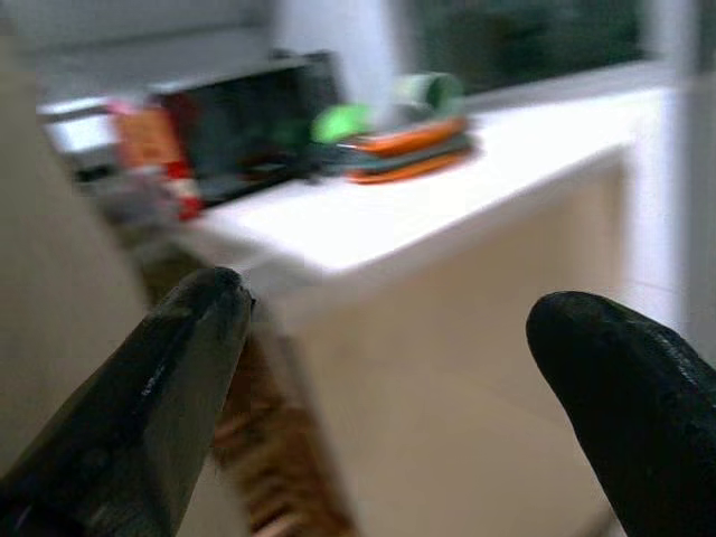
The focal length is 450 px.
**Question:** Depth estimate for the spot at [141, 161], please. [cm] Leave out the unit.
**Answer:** 85.0

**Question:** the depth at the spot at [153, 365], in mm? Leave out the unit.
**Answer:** 66

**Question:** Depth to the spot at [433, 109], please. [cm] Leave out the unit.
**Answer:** 87.7

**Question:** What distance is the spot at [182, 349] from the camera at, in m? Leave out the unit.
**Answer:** 0.069

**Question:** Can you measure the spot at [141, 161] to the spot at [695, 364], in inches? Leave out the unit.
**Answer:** 36.6

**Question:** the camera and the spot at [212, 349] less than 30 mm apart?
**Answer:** no

